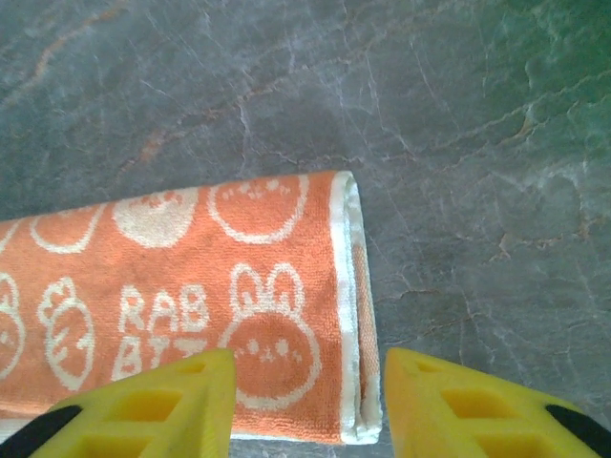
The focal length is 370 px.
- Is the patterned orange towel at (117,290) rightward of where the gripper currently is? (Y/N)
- N
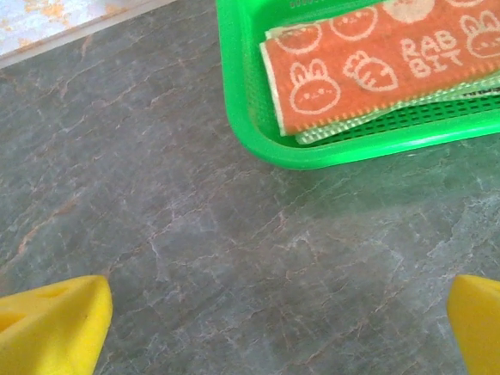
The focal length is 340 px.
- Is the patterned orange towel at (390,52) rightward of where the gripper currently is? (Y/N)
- Y
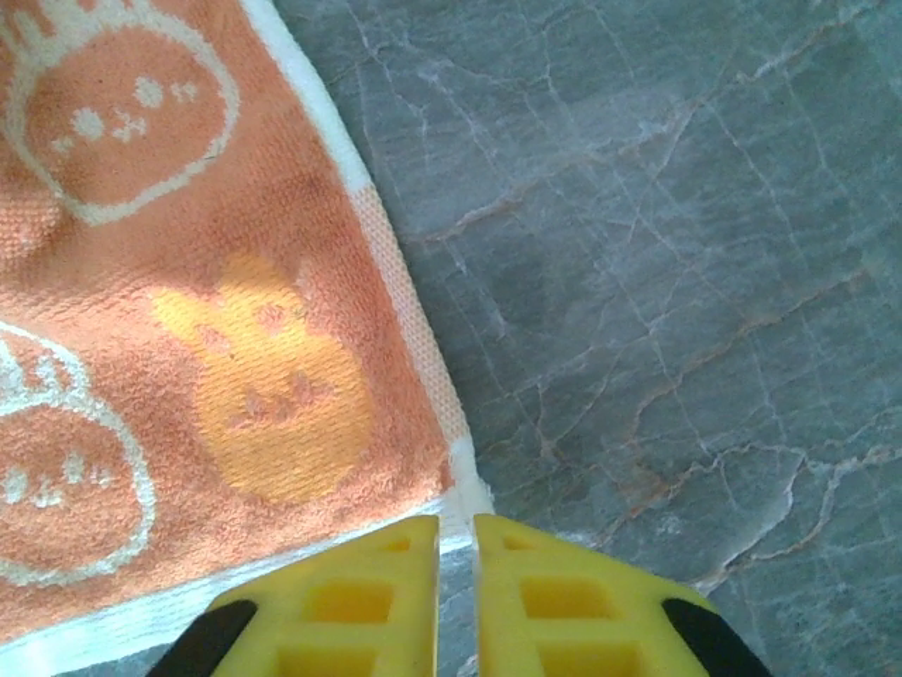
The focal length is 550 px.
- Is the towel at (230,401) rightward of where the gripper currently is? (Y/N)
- N
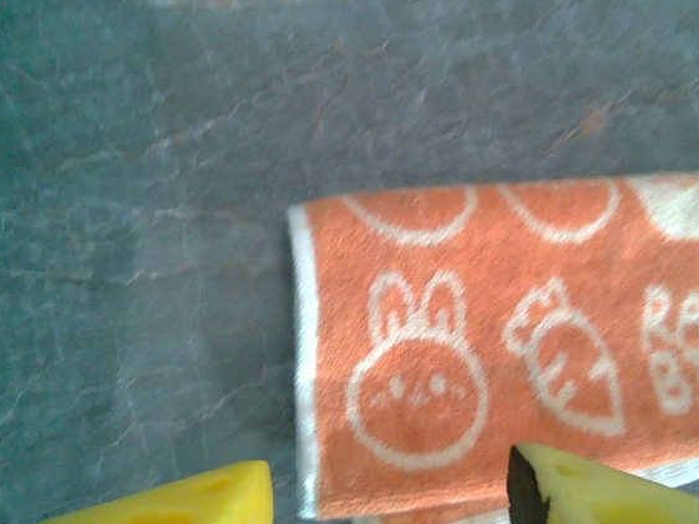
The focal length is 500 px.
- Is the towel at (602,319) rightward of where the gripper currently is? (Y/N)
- Y
